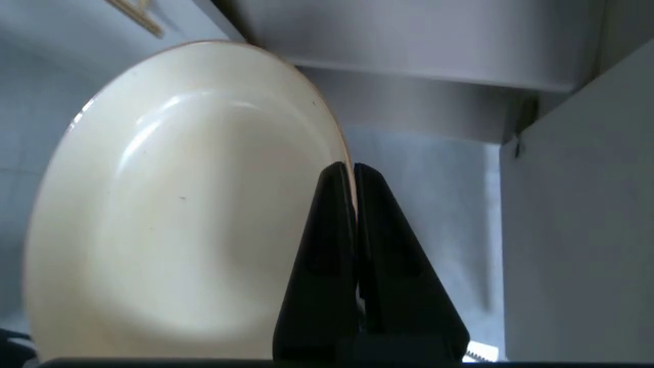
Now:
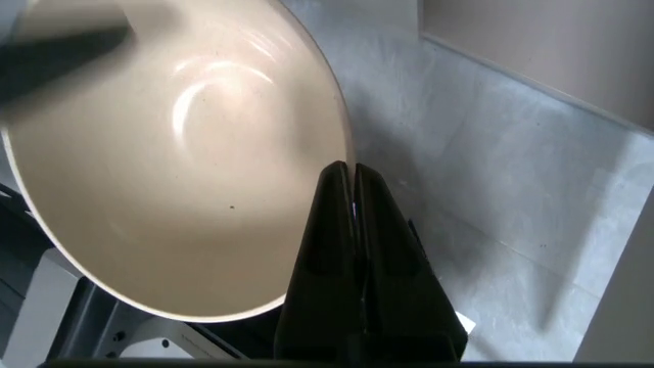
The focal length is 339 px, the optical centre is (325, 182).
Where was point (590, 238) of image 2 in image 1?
[491, 226]
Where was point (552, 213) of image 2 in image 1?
[458, 216]
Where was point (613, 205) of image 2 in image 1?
[496, 197]
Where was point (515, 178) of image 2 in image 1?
[423, 199]
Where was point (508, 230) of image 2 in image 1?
[433, 239]
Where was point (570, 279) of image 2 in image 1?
[491, 262]
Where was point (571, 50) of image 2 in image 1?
[412, 106]
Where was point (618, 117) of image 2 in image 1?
[457, 139]
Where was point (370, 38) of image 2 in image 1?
hidden
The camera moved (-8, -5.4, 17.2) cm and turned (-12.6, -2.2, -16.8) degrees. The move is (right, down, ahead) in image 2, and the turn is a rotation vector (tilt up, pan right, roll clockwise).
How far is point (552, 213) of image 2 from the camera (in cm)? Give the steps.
Match in image 1: (458, 216)
Lens distortion: small
With the camera's turn undone = (458, 216) rotated by (12.6, 2.2, 16.8) degrees = (467, 181)
Shift in x = 467 - 552 = -85 px
Pixels from centre = 467 - 325 = 142 px
Depth = (focal length * move right - pixels from centre * move ahead) / shift = (339 * (-8) - 142 * 17.2) / (-85) = (-2712 - 2442.4) / (-85) = -5154.4 / (-85) = 60.6 cm
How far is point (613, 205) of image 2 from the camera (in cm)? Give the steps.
Match in image 1: (496, 197)
Lens distortion: small
With the camera's turn undone = (496, 197) rotated by (12.6, 2.2, 16.8) degrees = (511, 175)
Shift in x = 511 - 613 = -102 px
Pixels from centre = 511 - 325 = 186 px
Depth = (focal length * move right - pixels from centre * move ahead) / shift = (339 * (-8) - 186 * 17.2) / (-102) = (-2712 - 3199.2) / (-102) = -5911.2 / (-102) = 58.0 cm
